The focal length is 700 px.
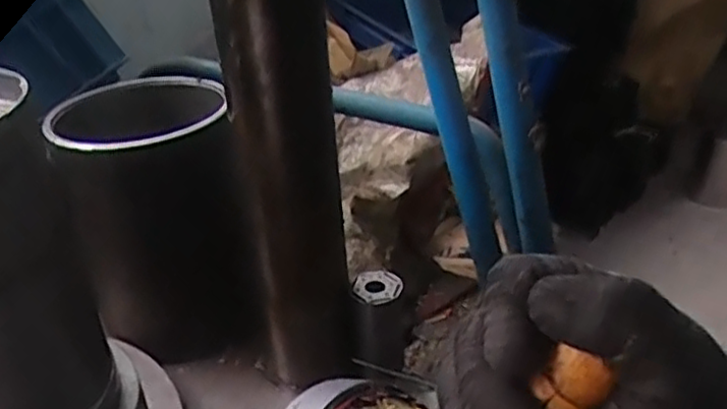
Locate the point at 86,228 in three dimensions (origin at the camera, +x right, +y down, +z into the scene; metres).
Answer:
(-0.207, 0.018, 0.524)

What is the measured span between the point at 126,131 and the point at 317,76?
0.704ft

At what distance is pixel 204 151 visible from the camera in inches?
20.06

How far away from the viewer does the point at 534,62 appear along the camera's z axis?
1.284 m

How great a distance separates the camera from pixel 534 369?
25.0 centimetres

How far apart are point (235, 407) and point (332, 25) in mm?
600

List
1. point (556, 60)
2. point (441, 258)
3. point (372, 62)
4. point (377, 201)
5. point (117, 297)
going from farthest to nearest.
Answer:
point (556, 60) → point (441, 258) → point (372, 62) → point (377, 201) → point (117, 297)

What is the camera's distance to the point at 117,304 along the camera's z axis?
0.543 metres

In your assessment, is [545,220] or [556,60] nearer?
[545,220]

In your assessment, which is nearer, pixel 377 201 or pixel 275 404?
pixel 275 404

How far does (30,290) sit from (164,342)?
0.786 feet

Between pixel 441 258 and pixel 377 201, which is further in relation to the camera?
pixel 441 258

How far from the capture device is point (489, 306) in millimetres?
264

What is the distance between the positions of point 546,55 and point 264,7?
3.215 ft

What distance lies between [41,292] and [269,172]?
0.150 meters

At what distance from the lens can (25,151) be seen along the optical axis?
0.316 metres

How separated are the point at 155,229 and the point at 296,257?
0.139 metres

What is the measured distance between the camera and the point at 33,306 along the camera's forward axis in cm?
33.2

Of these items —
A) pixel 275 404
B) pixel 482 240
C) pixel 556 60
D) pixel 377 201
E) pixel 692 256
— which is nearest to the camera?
pixel 275 404

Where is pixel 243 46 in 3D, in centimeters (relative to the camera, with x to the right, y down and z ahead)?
(-6.6, -8.7, 38.7)

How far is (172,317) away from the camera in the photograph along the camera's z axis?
559 mm

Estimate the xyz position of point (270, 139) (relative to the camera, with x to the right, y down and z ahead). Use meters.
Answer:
(-0.056, -0.039, 0.420)

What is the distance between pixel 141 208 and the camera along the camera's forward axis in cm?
52.9
